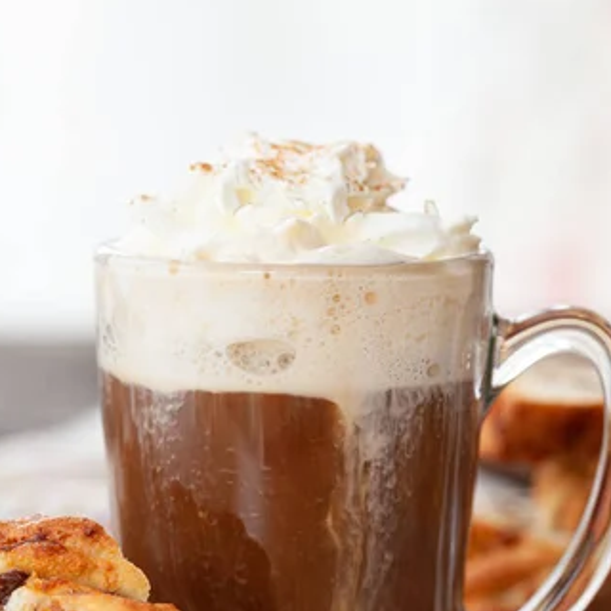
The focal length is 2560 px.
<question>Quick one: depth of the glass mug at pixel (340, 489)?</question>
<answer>Around 50.7 centimetres.</answer>
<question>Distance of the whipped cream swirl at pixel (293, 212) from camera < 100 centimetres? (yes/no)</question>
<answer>Yes.</answer>
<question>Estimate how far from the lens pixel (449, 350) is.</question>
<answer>Around 51.5 centimetres.</answer>
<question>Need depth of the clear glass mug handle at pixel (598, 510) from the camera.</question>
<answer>Around 55.2 centimetres.</answer>
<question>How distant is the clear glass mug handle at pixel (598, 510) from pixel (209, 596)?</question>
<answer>Around 9.3 centimetres.</answer>
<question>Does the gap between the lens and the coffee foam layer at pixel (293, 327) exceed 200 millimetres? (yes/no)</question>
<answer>Yes.</answer>
